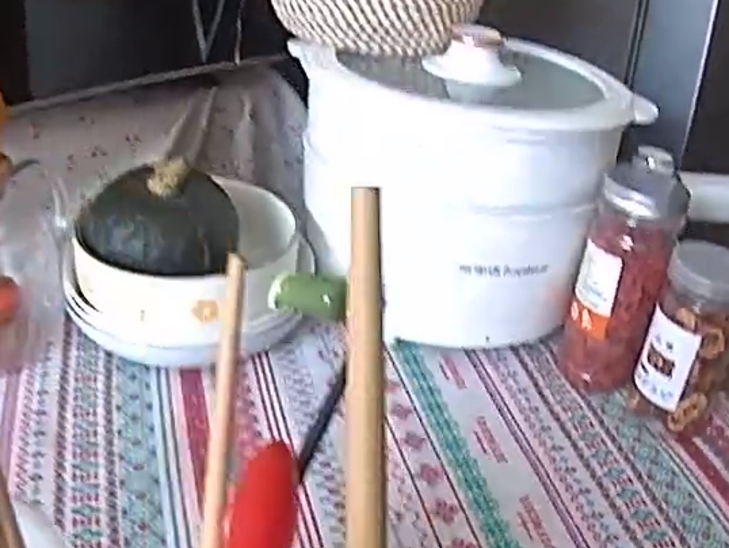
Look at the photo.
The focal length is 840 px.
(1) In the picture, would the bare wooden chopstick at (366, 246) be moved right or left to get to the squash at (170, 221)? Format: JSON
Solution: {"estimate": "left"}
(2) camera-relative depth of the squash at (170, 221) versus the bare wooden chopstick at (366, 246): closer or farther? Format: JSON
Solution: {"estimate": "farther"}
